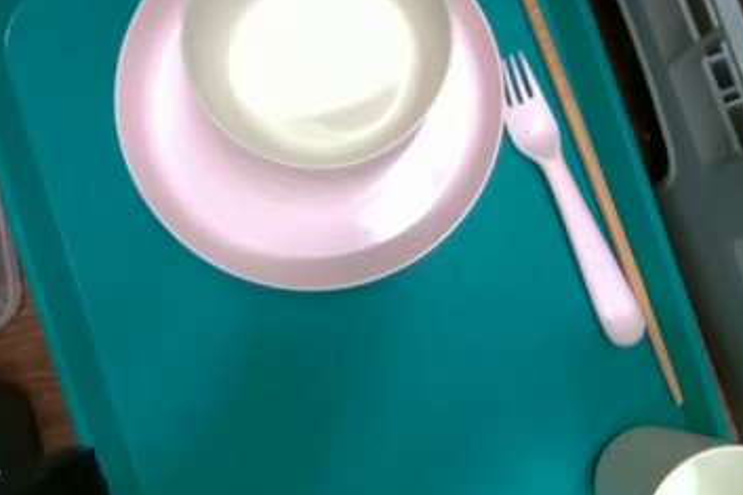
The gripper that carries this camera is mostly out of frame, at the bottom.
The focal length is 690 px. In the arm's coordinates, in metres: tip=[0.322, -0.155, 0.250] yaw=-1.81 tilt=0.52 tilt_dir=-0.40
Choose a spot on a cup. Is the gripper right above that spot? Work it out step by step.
Cup: at (676, 479)
Spot straight below the gripper: (383, 339)
Gap right in the picture ~ 0.116 m
Gap up in the picture ~ -0.049 m
Picture right, in the arm's axes = (cos(yaw), sin(yaw)) = (cos(-1.81), sin(-1.81)) = (-0.237, -0.972)
Picture up, in the arm's axes = (-sin(yaw), cos(yaw)) = (0.972, -0.237)
Move = gap right * picture right + gap up * picture up = 0.116 * (-0.237, -0.972) + (-0.049) * (0.972, -0.237) = (-0.075, -0.101) m
New position = tip + move = (0.322, -0.155) + (-0.075, -0.101) = (0.247, -0.256) m
Distance to move = sqrt((-0.075)**2 + (-0.101)**2) = 0.126 m
Lined up (within 0.02 m)? 0.126 >= 0.02, so no
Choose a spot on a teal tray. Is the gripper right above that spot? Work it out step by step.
Teal tray: at (350, 451)
Spot straight below the gripper: (383, 339)
Gap right in the picture ~ -0.016 m
Gap up in the picture ~ -0.056 m
Picture right, in the arm's axes = (cos(yaw), sin(yaw)) = (cos(-1.81), sin(-1.81)) = (-0.237, -0.972)
Picture up, in the arm's axes = (-sin(yaw), cos(yaw)) = (0.972, -0.237)
Move = gap right * picture right + gap up * picture up = -0.016 * (-0.237, -0.972) + (-0.056) * (0.972, -0.237) = (-0.051, 0.029) m
New position = tip + move = (0.322, -0.155) + (-0.051, 0.029) = (0.271, -0.126) m
Distance to move = sqrt((-0.051)**2 + 0.029**2) = 0.059 m
Lined up (within 0.02 m)? 0.059 >= 0.02, so no
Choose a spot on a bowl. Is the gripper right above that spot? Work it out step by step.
Bowl: at (316, 41)
Spot straight below the gripper: (383, 339)
Gap right in the picture ~ -0.036 m
Gap up in the picture ~ 0.149 m
Picture right, in the arm's axes = (cos(yaw), sin(yaw)) = (cos(-1.81), sin(-1.81)) = (-0.237, -0.972)
Picture up, in the arm's axes = (-sin(yaw), cos(yaw)) = (0.972, -0.237)
Move = gap right * picture right + gap up * picture up = -0.036 * (-0.237, -0.972) + 0.149 * (0.972, -0.237) = (0.153, 0.000) m
New position = tip + move = (0.322, -0.155) + (0.153, 0.000) = (0.475, -0.155) m
Distance to move = sqrt(0.153**2 + 0.000**2) = 0.153 m
Lined up (within 0.02 m)? 0.153 >= 0.02, so no
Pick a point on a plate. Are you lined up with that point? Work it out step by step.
Plate: at (297, 228)
Spot straight below the gripper: (383, 339)
Gap right in the picture ~ -0.043 m
Gap up in the picture ~ 0.055 m
Picture right, in the arm's axes = (cos(yaw), sin(yaw)) = (cos(-1.81), sin(-1.81)) = (-0.237, -0.972)
Picture up, in the arm's axes = (-sin(yaw), cos(yaw)) = (0.972, -0.237)
Move = gap right * picture right + gap up * picture up = -0.043 * (-0.237, -0.972) + 0.055 * (0.972, -0.237) = (0.064, 0.029) m
New position = tip + move = (0.322, -0.155) + (0.064, 0.029) = (0.386, -0.126) m
Distance to move = sqrt(0.064**2 + 0.029**2) = 0.070 m
Lined up (within 0.02 m)? 0.070 >= 0.02, so no
